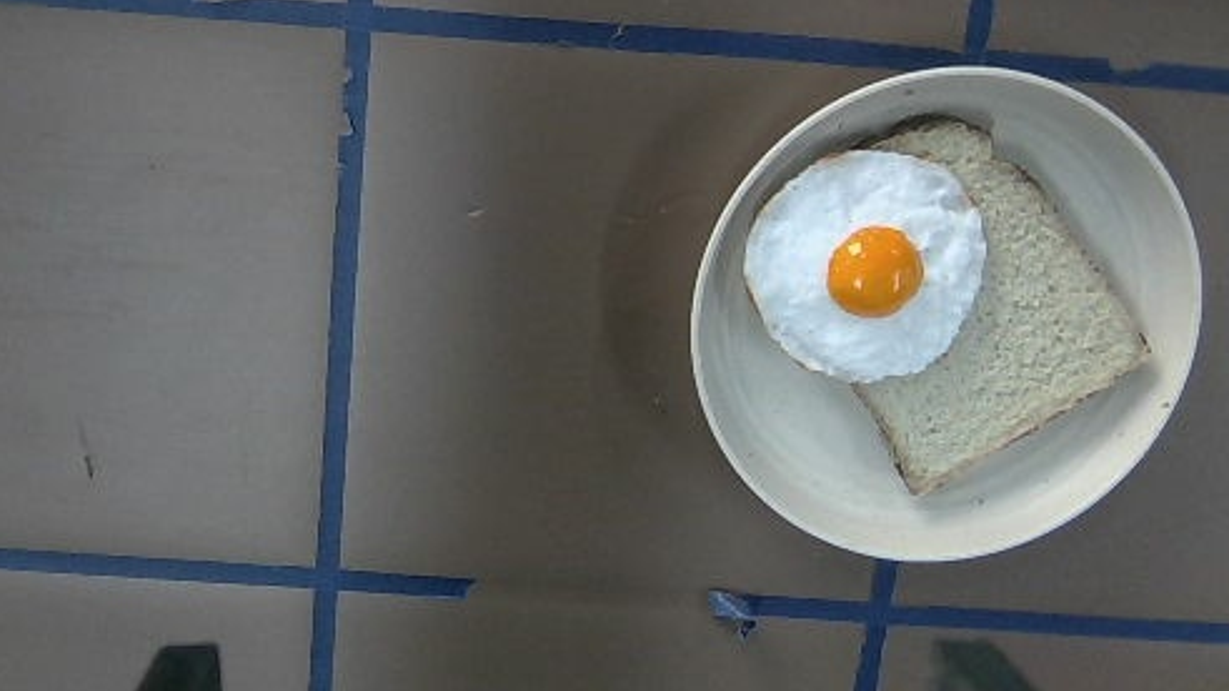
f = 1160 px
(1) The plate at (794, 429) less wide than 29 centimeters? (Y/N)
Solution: Y
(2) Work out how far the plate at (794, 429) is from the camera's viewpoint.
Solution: Its depth is about 482 millimeters.
